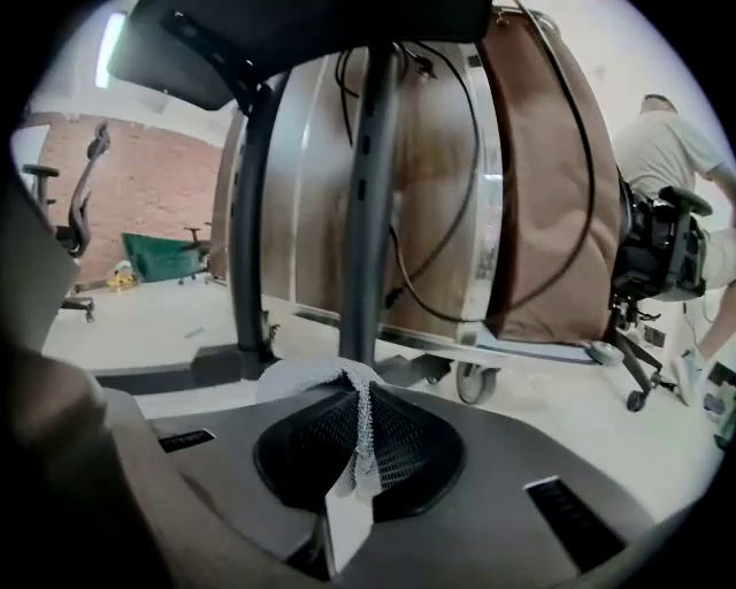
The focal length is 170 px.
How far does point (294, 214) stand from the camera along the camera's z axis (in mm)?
363

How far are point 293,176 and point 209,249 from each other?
70.5 cm

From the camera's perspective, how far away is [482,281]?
235 millimetres

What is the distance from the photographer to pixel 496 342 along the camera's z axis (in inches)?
10.10

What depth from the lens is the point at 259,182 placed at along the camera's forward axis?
0.221 metres

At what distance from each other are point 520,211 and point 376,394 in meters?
0.314

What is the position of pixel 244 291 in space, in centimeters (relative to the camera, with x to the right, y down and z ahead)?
(-20.3, -0.1, 24.7)

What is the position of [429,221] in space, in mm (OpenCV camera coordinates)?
(96, -111, 253)

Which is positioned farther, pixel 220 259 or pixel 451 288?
pixel 220 259

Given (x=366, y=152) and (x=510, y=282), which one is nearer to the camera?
(x=366, y=152)

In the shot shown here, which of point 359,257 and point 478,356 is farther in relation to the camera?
point 478,356

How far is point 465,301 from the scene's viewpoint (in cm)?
25.3

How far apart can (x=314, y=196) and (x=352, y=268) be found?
254 millimetres

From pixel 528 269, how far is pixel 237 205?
18.50 inches

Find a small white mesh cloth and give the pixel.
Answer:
(307, 374)

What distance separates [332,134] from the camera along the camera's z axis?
0.286 m

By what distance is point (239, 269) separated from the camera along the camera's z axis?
9.38 inches

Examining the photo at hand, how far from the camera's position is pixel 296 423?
0.061m
